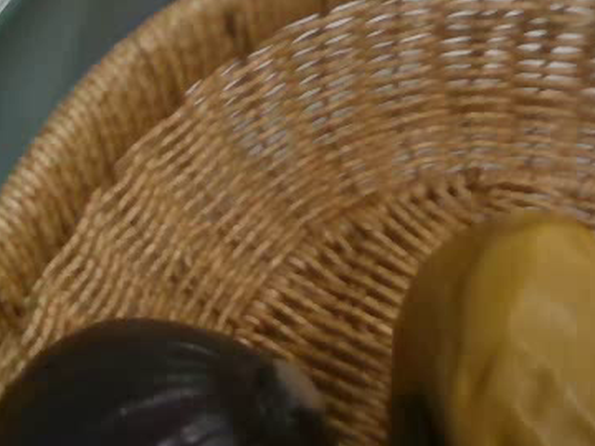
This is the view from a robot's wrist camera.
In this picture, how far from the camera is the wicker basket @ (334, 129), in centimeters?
approx. 32.8 cm

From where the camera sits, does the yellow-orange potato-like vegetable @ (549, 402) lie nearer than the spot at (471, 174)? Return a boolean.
true

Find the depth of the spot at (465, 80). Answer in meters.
approx. 0.332 m

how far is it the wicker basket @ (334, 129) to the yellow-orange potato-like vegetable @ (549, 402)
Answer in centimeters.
approx. 18.8 cm

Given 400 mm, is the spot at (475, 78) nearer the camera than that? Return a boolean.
true

